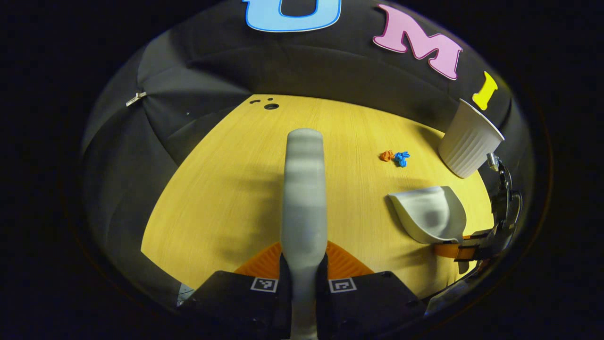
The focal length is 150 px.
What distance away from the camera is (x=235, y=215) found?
0.774ft

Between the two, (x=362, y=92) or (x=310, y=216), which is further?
(x=362, y=92)

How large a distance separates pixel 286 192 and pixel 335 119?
41.1 centimetres

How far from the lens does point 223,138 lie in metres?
0.371

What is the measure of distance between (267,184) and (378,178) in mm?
238

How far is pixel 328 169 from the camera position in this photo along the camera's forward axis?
31.5cm

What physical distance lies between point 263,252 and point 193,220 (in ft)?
0.653

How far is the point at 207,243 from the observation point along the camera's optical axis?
0.193 metres

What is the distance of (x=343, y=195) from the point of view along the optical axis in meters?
0.276

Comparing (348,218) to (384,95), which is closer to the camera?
(348,218)

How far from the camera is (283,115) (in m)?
0.451

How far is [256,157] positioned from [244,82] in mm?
437

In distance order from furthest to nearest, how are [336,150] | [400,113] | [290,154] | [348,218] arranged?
[400,113], [336,150], [348,218], [290,154]

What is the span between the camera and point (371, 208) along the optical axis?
258 millimetres

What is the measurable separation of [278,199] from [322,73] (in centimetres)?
49.4

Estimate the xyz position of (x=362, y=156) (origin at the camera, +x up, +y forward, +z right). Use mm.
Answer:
(47, 346, 148)

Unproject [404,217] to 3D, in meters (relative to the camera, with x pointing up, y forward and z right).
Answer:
(-0.093, 0.218, 0.188)

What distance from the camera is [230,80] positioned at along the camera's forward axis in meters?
0.469

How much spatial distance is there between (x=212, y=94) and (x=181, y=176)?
43.4cm

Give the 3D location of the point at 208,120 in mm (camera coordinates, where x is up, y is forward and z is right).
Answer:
(260, 530, -406)

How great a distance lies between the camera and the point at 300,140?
148 millimetres

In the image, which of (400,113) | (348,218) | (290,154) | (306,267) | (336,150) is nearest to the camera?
(306,267)

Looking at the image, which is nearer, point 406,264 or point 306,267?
point 306,267
